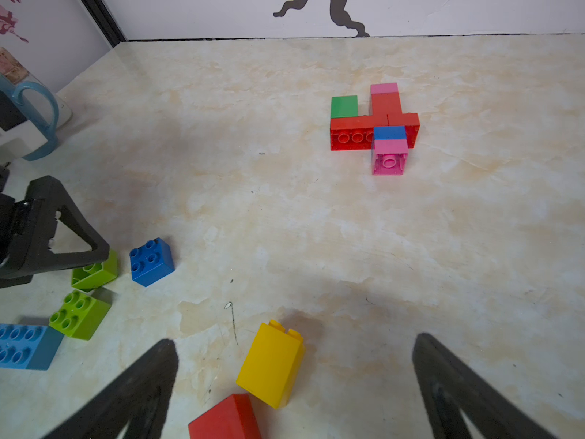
For the log: distance between the yellow brick @ (270, 367) and the red brick @ (225, 418), in centimetres? A rough figure will do. The 3D distance between the yellow brick @ (270, 367) and the red brick @ (225, 418) comes to 4 cm.
With the yellow brick @ (270, 367) as zero, what's the depth of the surface at (577, 141), in centimetres? A rough figure will do. Depth-wise, the surface at (577, 141) exceeds the yellow brick @ (270, 367) by 8 cm.
How far away from the viewer does the red brick @ (225, 418) sit, in centimetres? A rough figure will do. In camera coordinates, the red brick @ (225, 418) has a depth of 16 cm.
